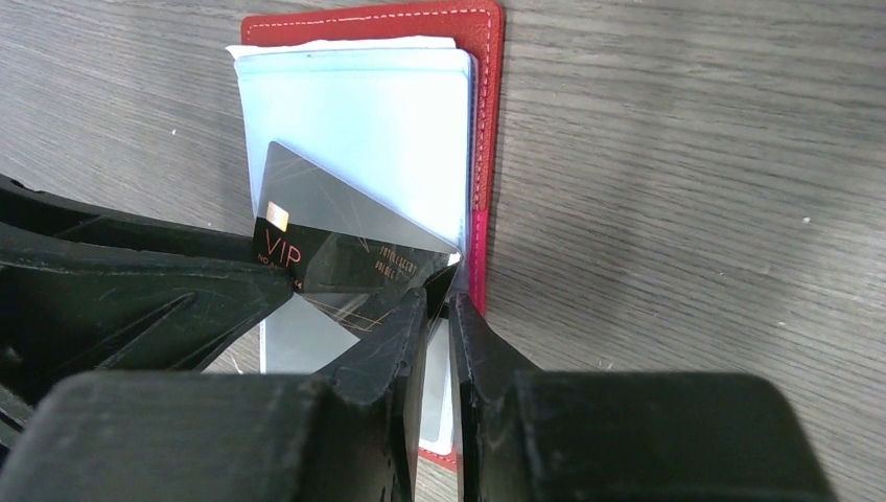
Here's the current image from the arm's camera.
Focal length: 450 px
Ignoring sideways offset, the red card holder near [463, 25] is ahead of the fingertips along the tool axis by 4.9 centimetres.
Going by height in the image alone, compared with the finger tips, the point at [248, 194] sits higher.
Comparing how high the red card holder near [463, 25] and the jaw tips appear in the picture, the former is higher.
